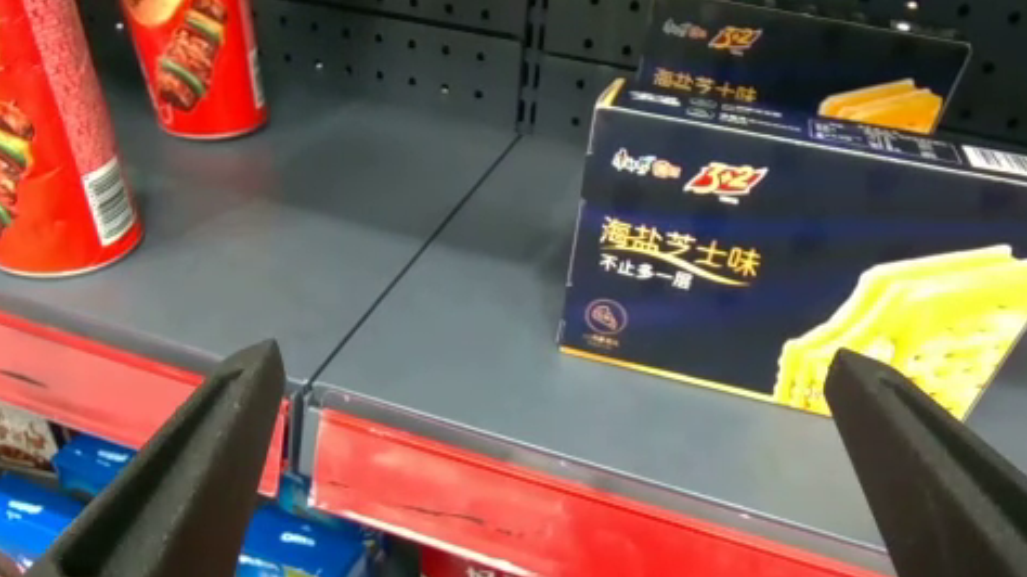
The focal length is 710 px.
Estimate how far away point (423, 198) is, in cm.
40.7
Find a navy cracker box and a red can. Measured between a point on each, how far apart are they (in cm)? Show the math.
Navy cracker box: pixel (796, 237), depth ≈ 26.2 cm
Red can: pixel (193, 31), depth ≈ 39.3 cm
Gap across the image ≈ 31.7 cm
Depth gap = 39.3 − 26.2 = 13.1 cm
Total distance = √(gap across the image² + depth gap²) = √(31.7² + 13.1²) = 34.3 cm
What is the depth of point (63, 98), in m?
0.28
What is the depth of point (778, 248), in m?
0.27
